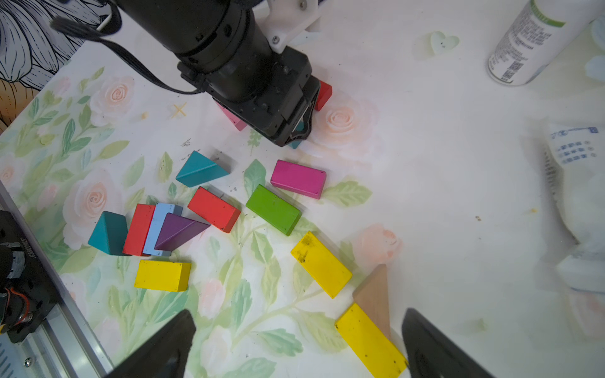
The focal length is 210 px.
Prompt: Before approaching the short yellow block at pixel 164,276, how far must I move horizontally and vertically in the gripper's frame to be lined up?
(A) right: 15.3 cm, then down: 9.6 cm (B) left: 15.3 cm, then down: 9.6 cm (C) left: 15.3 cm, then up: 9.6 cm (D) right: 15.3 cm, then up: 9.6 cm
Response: (B) left: 15.3 cm, then down: 9.6 cm

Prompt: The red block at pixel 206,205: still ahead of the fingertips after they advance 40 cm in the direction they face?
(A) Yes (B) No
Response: (B) No

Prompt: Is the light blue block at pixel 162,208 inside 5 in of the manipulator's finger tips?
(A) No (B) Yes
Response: (A) No

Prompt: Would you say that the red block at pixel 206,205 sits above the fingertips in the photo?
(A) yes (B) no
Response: (A) yes

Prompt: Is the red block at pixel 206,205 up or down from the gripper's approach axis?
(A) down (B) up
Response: (A) down

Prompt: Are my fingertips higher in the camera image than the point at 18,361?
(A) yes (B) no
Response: (A) yes

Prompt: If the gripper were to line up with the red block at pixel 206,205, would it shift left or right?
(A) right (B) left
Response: (B) left

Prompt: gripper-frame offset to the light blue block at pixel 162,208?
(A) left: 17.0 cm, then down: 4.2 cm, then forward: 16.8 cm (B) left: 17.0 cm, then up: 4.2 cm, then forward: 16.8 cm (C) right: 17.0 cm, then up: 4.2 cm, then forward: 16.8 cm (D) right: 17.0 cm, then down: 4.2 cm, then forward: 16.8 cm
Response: (A) left: 17.0 cm, then down: 4.2 cm, then forward: 16.8 cm

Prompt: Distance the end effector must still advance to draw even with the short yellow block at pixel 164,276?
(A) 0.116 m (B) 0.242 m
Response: (A) 0.116 m

